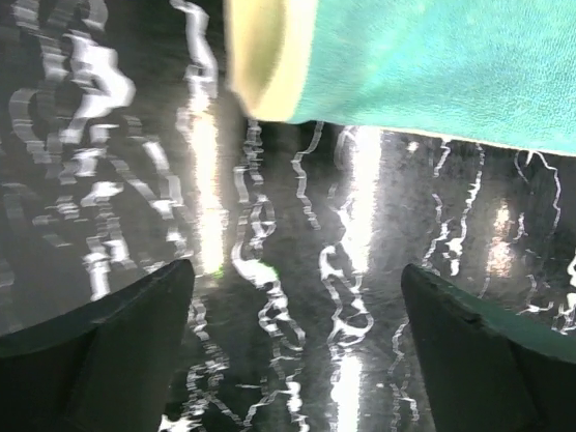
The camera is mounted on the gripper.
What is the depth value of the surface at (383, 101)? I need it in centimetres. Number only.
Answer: 19.9
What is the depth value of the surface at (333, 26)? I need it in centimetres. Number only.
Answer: 18.9
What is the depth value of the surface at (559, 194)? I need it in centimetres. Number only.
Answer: 24.0
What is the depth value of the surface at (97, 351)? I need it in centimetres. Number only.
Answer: 7.9
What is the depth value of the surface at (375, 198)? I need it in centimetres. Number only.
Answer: 24.2
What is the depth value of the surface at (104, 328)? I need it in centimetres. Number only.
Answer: 8.4
